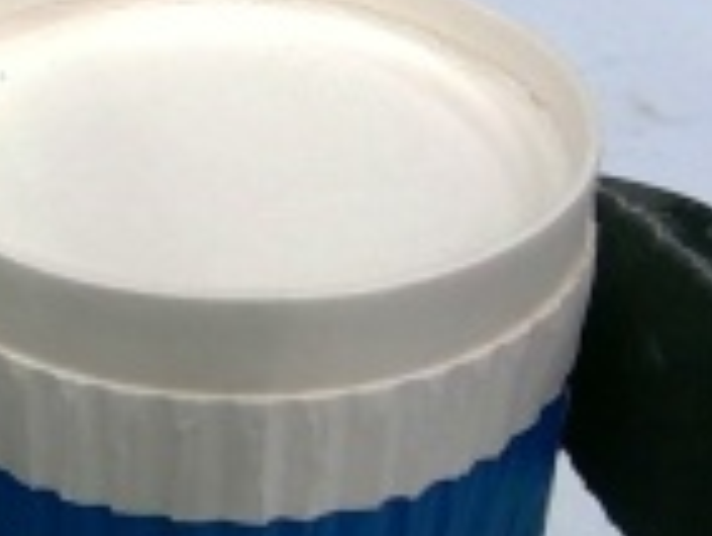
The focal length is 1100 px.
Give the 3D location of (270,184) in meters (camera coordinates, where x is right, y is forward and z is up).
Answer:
(-0.007, 0.082, 0.006)

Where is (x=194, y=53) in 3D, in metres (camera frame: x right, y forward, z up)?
(-0.015, 0.098, 0.019)

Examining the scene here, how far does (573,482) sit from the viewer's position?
1.039 feet

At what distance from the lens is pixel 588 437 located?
10.7cm

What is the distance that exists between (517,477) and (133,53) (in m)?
0.048

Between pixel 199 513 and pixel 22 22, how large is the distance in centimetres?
5.1

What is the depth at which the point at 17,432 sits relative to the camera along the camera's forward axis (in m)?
0.072

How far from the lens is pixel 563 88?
95mm

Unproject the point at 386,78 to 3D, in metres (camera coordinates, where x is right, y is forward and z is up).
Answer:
(0.002, 0.098, 0.016)

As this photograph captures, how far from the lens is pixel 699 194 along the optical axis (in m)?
0.449

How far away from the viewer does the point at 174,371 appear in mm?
69

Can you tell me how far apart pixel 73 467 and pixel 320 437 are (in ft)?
0.055

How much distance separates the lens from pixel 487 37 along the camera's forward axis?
101 millimetres

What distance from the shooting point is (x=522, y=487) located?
0.091 meters

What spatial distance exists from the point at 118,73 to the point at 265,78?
0.041ft

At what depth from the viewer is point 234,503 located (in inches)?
2.92
